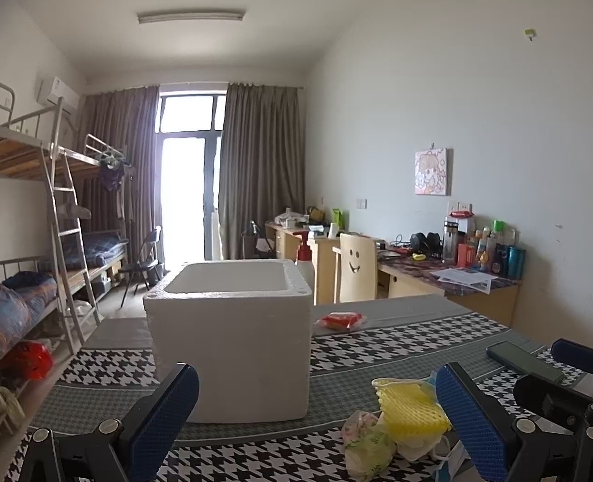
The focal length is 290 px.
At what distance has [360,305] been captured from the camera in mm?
704

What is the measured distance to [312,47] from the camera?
3.141m

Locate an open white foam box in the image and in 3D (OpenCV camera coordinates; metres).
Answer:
(230,338), at (-0.066, 0.094, 0.264)

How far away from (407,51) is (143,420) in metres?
2.448

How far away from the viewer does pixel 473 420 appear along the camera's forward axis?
62 millimetres

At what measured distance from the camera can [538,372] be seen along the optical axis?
308mm

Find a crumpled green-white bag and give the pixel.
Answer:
(368, 440)

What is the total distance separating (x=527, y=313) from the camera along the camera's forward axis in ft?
3.191

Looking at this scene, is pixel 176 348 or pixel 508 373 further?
pixel 508 373

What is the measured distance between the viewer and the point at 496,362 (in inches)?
15.23

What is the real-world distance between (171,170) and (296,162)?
1.772 metres

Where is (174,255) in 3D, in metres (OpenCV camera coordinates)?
(-1.737, 0.162, 3.803)

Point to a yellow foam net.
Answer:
[411, 408]

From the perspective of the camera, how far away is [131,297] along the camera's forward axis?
9.151 ft

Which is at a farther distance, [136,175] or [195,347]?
[136,175]

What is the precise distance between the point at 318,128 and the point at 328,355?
3.494 m

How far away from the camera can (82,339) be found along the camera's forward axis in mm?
1394

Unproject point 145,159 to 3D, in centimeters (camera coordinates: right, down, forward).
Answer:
(-202.3, -114.7, 336.3)

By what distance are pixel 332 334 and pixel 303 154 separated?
12.411 feet

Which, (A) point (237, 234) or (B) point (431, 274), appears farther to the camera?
(A) point (237, 234)

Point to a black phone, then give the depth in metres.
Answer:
[523, 361], 0.350 metres
